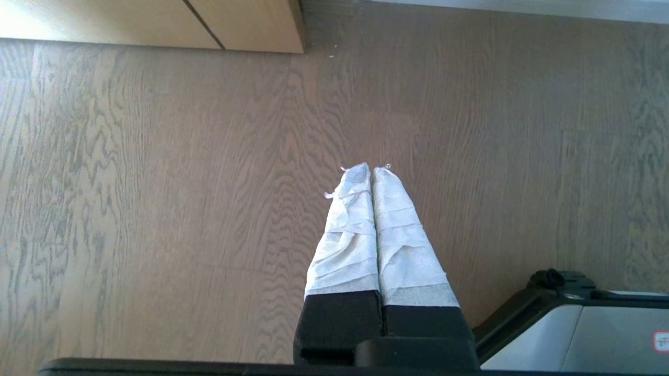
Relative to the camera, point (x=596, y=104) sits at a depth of 66.9 centimetres.
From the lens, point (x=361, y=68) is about 69.4 centimetres away.
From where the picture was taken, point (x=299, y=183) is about 68.1 centimetres away.
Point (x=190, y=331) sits 66.8 centimetres from the camera.
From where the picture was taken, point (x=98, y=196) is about 69.5 centimetres away.
